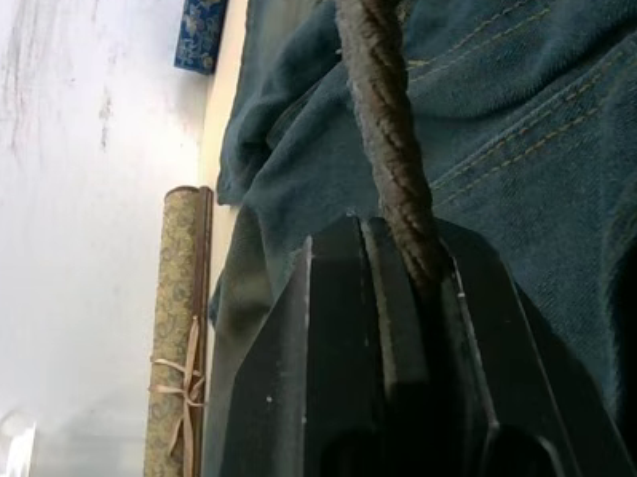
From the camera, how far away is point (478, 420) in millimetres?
58

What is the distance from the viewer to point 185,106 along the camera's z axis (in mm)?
698

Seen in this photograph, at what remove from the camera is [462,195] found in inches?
8.07

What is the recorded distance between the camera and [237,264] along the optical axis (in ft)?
1.115

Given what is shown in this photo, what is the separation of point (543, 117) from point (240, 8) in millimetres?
488

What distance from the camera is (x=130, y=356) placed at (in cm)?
63.7

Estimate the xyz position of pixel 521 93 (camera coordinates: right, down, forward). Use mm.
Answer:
(59, -43, 181)

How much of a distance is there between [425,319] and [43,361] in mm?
621

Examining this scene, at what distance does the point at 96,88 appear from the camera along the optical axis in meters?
0.675

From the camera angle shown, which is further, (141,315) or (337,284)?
(141,315)

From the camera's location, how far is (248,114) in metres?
0.365

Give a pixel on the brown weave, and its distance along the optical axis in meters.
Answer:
(379, 88), 0.072 meters

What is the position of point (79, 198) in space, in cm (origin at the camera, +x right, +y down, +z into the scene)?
(-24.5, -4.1, 65.2)

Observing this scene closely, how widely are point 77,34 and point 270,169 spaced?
1.517ft

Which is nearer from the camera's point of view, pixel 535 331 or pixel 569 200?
pixel 535 331

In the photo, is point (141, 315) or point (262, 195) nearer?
point (262, 195)

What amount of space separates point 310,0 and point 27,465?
43.4 cm

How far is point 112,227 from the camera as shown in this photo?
656mm
